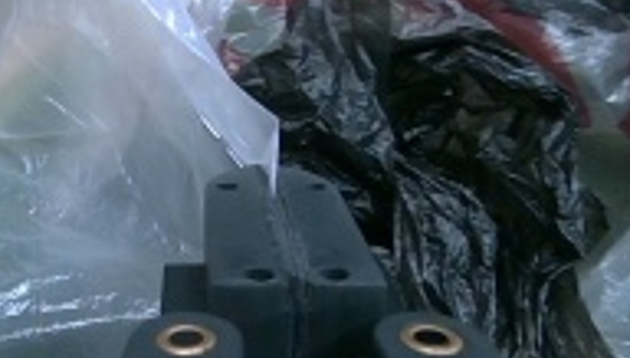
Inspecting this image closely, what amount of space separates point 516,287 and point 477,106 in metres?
0.049

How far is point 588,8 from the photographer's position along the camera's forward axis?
0.704ft

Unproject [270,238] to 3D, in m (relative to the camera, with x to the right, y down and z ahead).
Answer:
(-0.006, 0.008, 0.091)

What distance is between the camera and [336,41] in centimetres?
20.5

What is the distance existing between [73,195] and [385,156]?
0.087 m

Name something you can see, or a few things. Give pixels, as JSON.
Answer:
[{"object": "clear film", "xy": [90, 172]}]

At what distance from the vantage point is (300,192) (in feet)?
0.364

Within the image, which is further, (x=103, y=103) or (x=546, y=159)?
(x=546, y=159)

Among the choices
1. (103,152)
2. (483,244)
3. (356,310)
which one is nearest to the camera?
(356,310)

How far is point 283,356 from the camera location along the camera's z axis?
81mm

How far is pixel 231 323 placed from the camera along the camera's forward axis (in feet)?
0.262

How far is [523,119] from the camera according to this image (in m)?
0.198

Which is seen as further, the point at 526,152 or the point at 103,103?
the point at 526,152

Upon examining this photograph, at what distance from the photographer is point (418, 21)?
8.28 inches

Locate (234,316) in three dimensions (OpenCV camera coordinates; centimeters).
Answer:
(-0.9, 1.6, 8.0)

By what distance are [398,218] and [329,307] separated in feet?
0.362

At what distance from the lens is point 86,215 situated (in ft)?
0.467

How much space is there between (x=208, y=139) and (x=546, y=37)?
4.55 inches
